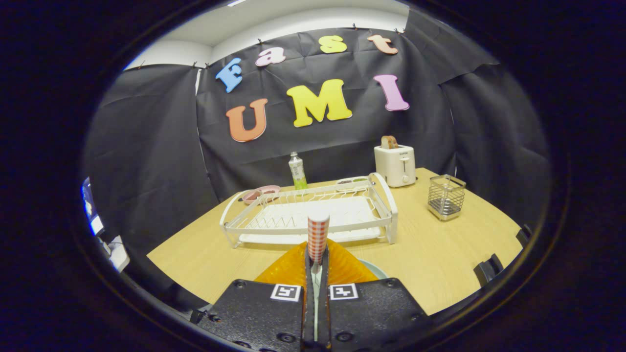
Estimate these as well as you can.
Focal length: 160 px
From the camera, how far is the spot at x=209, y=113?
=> It's about 82.1 cm away.
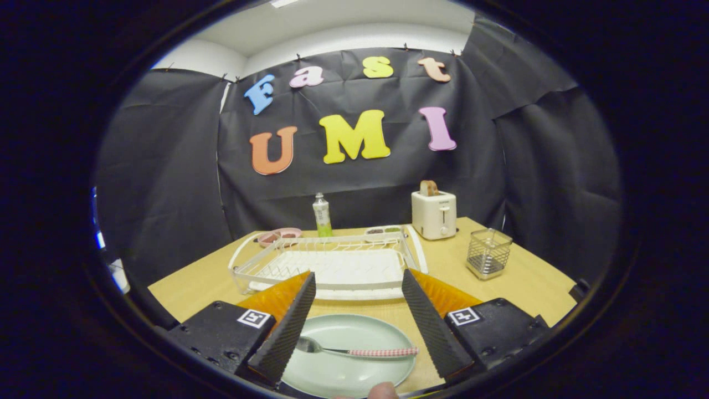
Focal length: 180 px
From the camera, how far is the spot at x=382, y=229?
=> It's about 76.0 cm away.
